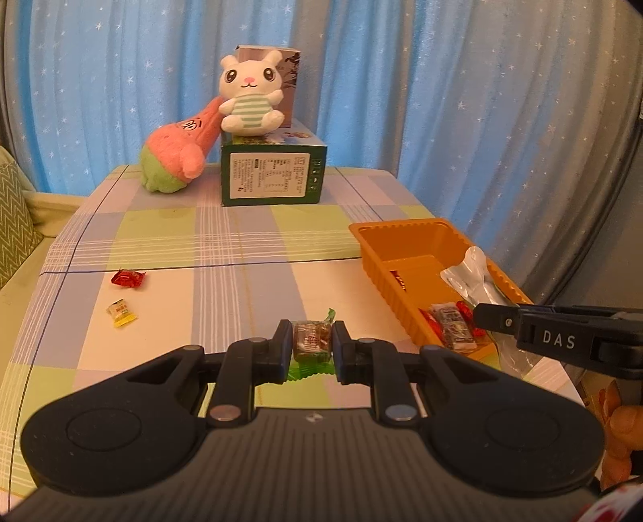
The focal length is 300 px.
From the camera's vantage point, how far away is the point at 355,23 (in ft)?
2.186

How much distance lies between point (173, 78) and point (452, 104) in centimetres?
85.9

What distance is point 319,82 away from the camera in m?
0.705

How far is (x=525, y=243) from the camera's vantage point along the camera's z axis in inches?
39.70

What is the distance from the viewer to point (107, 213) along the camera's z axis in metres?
0.493

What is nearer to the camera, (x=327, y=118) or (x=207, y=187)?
(x=207, y=187)

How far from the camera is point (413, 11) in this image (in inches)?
22.30

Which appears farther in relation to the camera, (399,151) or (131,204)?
(399,151)

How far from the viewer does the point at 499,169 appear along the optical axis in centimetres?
90.3

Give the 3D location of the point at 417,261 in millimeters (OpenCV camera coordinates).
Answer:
(186, 13, 518)

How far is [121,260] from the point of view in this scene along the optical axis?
406 millimetres

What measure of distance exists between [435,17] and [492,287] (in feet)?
2.771

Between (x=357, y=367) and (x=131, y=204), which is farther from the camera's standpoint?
(x=131, y=204)

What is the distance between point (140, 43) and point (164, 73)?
0.142m

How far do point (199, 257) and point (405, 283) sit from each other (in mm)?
327

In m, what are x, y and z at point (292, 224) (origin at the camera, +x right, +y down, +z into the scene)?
(-0.039, -0.055, 0.552)

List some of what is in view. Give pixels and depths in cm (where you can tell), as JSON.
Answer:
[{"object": "green-wrapped candy", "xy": [311, 341], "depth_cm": 13.6}, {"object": "tray", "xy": [377, 257]}, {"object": "white bunny plush", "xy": [249, 96], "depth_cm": 49.6}, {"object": "yellow candy", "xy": [120, 313], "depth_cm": 31.9}, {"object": "green box", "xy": [273, 174], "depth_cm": 56.0}, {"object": "red candy", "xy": [127, 277], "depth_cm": 36.2}]

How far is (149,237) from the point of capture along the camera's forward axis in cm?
46.0
